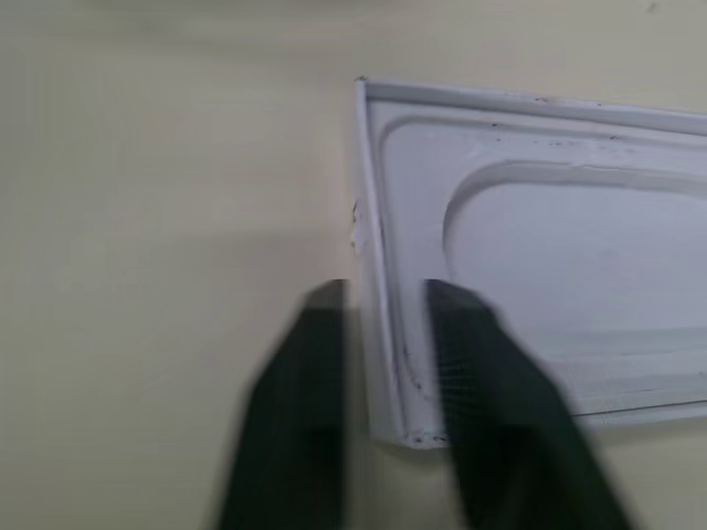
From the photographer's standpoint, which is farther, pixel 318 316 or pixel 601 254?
pixel 601 254

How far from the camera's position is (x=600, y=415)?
0.325 ft

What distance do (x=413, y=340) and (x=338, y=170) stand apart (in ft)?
0.188

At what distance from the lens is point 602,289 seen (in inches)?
4.73

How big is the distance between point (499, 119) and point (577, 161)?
0.087 feet

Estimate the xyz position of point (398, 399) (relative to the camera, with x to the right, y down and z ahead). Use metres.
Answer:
(0.010, 0.027, 0.087)

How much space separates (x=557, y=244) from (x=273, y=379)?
0.092 metres

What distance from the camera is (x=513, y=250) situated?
11.9cm

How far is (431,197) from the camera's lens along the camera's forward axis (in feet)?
0.375

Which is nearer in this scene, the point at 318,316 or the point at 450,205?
the point at 318,316

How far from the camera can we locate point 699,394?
4.29 inches

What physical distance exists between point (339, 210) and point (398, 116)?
32 millimetres

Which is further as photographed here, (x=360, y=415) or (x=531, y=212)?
(x=531, y=212)

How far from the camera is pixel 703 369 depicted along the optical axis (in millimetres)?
113

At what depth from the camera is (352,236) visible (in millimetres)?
118

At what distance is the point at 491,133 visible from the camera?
0.131 m

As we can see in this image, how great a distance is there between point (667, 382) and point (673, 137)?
0.087 metres

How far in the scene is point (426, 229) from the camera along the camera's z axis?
110mm

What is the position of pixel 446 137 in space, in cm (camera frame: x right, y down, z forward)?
(2.9, -3.7, 12.6)

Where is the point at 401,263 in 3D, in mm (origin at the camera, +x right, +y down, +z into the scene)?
(13, 0, 102)

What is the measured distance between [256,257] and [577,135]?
4.22 inches
